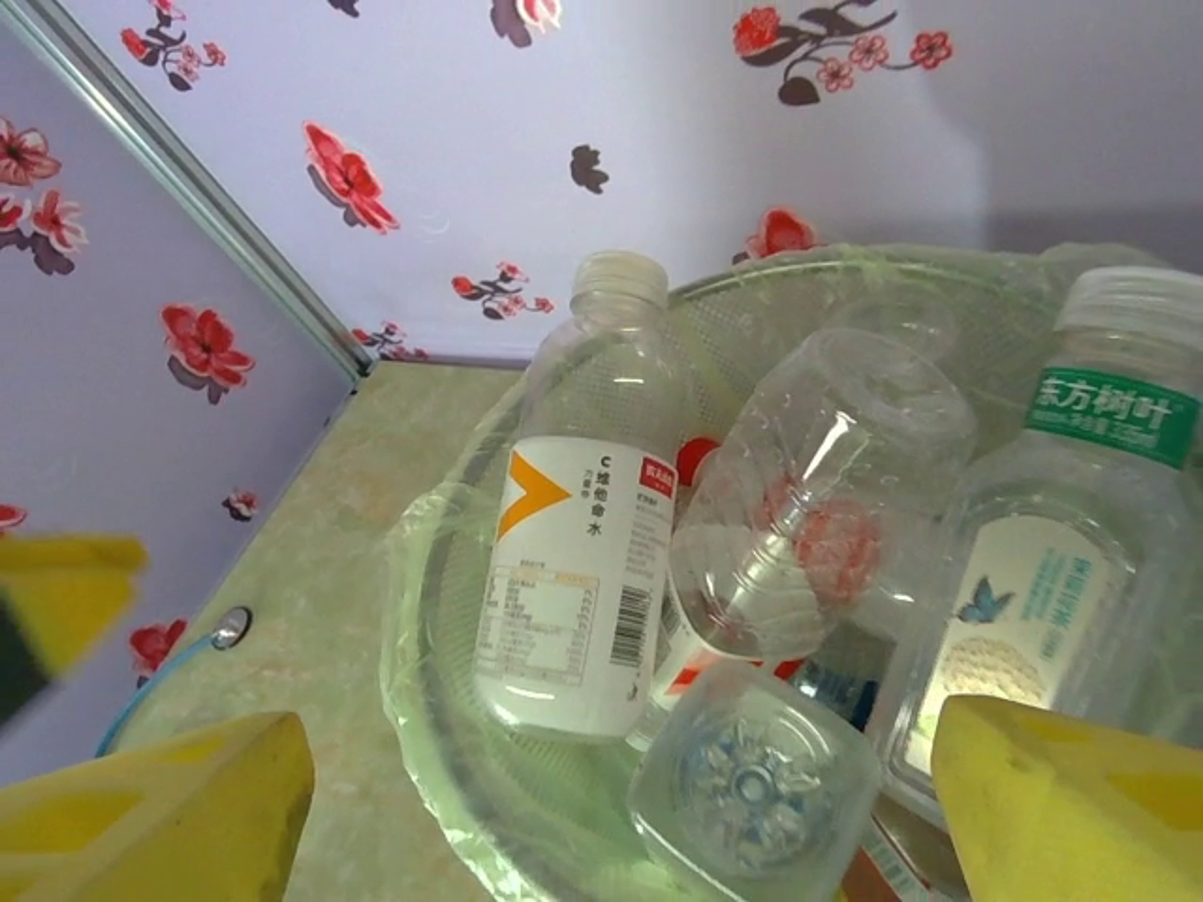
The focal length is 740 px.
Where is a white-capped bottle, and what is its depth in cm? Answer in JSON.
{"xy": [570, 619], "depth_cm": 24.9}
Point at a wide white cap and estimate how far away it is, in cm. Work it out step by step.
Location: (1151, 301)
Opposite edges: (1129, 330), (1138, 267)
Size in pixels = sqrt((1138 - 1129)**2 + (330 - 267)**2) = 64 px
True size ~ 2.0 cm
Depth = focal length * true size / size in pixels = 740 * 2.0 / 64 = 23.1 cm
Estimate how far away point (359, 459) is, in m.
0.815
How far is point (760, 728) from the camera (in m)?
0.204
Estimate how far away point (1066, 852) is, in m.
0.067
